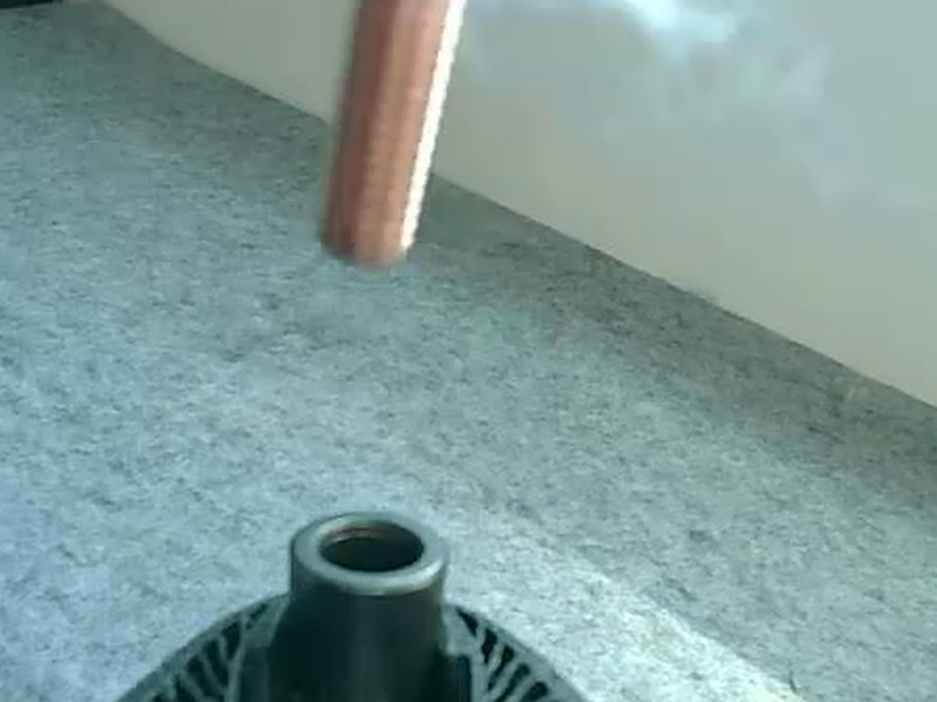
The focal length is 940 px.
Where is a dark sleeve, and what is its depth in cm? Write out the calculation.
Pixel: (357, 679)
Endpoints: (269, 669), (445, 669)
Size in pixels = 445 - 269 = 176 px
Real size ≈ 2.0 cm
Distance from the camera = focal length · real size / size in pixels = 940 · 2.0 / 176 = 10.7 cm
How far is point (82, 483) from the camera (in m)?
0.30
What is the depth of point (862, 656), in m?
0.30
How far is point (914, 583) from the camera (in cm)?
33.6
